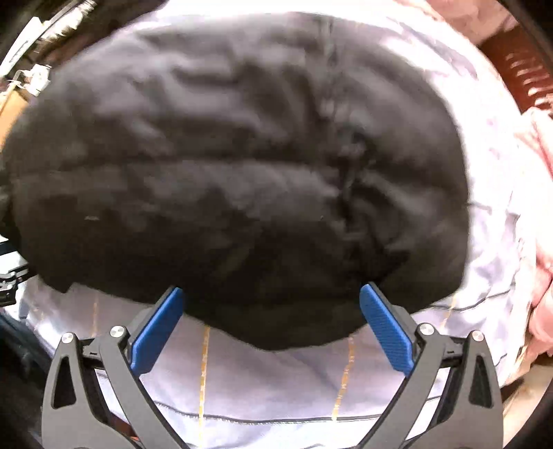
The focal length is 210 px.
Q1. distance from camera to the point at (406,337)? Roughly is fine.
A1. approximately 7 centimetres

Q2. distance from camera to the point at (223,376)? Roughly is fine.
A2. approximately 17 centimetres

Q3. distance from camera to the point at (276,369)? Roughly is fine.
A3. approximately 17 centimetres

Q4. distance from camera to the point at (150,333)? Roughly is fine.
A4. approximately 7 centimetres

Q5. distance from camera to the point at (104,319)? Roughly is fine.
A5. approximately 17 centimetres

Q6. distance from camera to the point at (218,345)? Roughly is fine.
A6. approximately 18 centimetres

